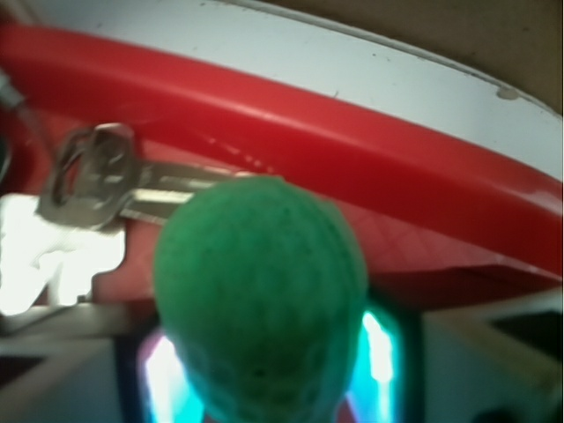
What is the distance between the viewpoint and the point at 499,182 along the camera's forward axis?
0.204 ft

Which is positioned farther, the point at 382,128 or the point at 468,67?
the point at 468,67

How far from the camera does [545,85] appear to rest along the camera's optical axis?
8.7 cm

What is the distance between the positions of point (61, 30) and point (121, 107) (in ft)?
0.079

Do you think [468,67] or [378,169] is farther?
[468,67]

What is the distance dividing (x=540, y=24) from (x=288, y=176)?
0.086 metres

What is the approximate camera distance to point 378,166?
66 millimetres

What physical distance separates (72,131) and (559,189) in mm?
125

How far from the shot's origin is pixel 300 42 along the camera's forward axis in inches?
3.63

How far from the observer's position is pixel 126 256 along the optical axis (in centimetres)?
7.1

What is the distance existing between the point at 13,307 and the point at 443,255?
0.110 m

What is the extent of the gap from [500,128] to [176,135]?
4.03 inches

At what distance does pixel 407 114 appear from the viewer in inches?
3.51

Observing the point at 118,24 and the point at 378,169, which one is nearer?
the point at 378,169

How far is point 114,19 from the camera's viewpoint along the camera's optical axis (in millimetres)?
91

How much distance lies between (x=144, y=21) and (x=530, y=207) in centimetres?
12.3

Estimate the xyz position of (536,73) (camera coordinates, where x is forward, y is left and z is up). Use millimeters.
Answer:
(85, -89, 47)

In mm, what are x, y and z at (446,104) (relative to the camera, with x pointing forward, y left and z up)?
(90, -58, 36)

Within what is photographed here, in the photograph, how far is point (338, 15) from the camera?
0.092 meters

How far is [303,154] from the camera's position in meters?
0.069

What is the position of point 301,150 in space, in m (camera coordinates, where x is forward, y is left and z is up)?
(0.068, -0.008, 0.015)
